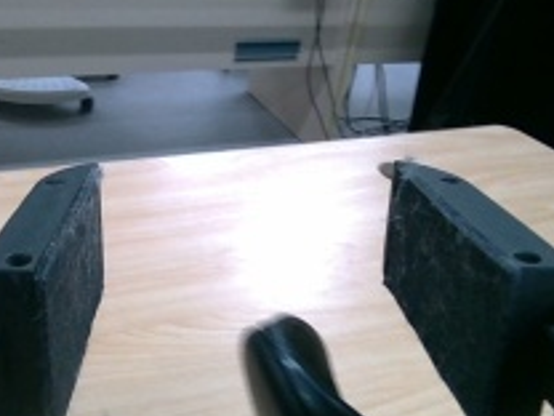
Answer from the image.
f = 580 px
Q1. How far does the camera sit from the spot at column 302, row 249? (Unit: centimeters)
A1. 51.4

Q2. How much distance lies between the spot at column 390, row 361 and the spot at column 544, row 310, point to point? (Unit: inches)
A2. 14.1

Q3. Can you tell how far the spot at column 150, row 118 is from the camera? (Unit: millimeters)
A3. 2023

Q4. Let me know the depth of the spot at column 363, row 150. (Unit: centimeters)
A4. 70.1

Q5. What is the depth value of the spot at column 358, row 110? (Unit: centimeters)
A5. 202.2

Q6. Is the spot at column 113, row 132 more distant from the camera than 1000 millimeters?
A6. Yes.

